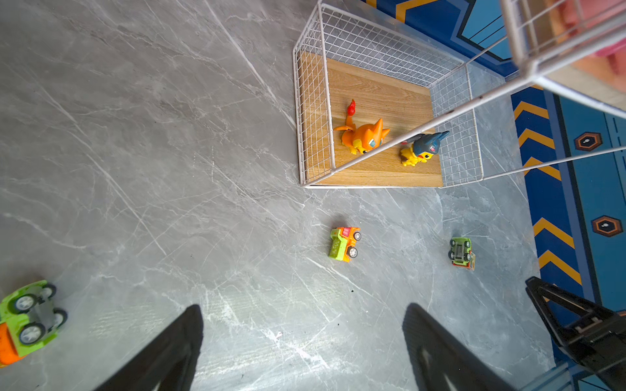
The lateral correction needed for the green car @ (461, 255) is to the right.
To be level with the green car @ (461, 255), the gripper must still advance 24.8 centimetres.
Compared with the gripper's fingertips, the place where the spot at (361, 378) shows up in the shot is lower.
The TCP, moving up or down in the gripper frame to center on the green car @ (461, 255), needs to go 19.3 centimetres down.
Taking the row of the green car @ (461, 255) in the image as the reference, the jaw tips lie below it.
